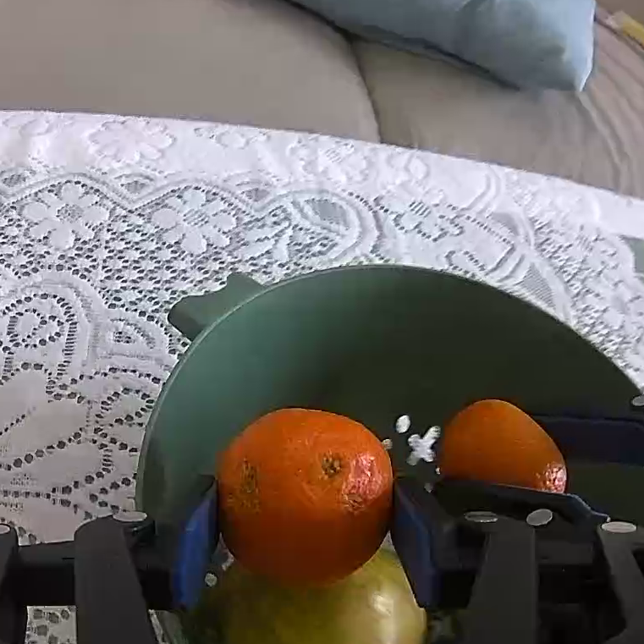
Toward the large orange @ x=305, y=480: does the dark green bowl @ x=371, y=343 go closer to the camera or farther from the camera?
Closer
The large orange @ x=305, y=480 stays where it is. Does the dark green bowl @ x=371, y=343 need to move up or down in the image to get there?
Down
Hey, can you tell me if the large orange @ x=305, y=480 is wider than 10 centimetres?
Nope
